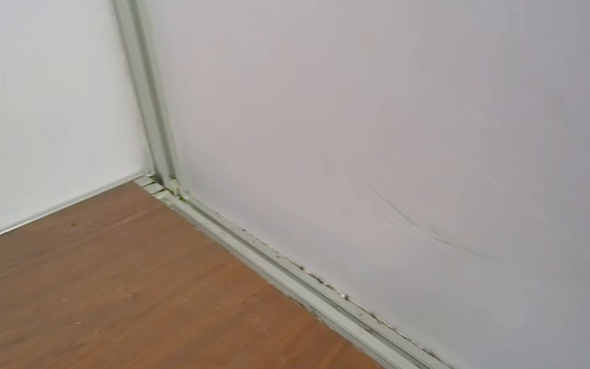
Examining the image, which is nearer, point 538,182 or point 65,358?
point 538,182

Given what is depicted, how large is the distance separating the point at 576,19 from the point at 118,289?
0.34m

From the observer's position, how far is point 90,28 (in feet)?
1.61

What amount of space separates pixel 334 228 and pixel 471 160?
0.13 metres

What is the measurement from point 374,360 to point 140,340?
17.1 centimetres

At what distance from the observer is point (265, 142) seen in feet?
1.35

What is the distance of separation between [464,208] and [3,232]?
47.6cm

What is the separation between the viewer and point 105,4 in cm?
49.6

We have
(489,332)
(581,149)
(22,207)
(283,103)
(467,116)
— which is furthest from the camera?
(22,207)

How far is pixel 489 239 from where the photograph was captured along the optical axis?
0.28 meters

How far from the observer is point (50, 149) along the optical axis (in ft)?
1.60

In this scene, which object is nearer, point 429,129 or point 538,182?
point 538,182

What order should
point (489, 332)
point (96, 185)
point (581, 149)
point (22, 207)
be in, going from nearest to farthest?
point (581, 149) < point (489, 332) < point (22, 207) < point (96, 185)

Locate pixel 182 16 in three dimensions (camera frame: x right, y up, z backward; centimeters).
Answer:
(-11.3, 15.2, -44.2)

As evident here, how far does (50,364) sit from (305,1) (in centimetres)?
30.4

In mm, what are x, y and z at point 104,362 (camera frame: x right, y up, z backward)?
(-139, -121, -288)

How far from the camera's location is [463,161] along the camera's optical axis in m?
0.28

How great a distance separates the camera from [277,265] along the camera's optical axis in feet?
1.33

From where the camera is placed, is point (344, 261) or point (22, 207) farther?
point (22, 207)

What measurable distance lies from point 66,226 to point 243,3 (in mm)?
297

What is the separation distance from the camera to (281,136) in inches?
15.50

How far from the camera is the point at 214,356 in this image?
294 mm

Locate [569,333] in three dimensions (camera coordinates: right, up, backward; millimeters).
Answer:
(150, -79, -263)
